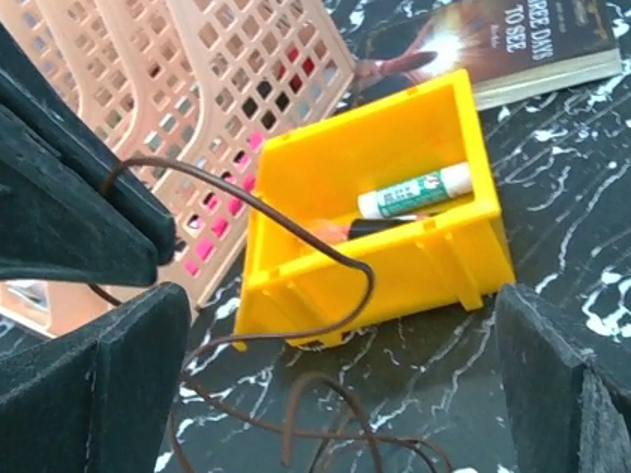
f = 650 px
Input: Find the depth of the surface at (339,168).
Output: The depth is 43.7 centimetres.
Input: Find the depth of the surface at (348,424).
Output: The depth is 36.7 centimetres.
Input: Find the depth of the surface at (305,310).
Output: The depth is 37.1 centimetres.
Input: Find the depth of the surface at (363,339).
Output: The depth is 39.7 centimetres.
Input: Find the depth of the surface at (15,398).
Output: The depth is 8.4 centimetres.
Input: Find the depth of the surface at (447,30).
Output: The depth is 53.5 centimetres.
